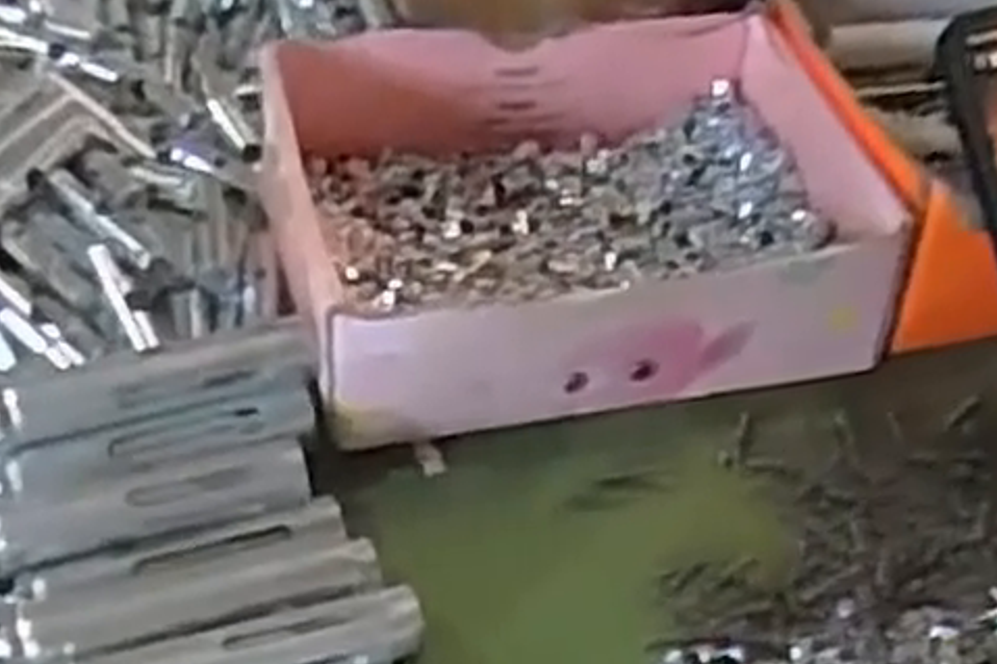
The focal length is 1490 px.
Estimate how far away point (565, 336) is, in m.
0.447
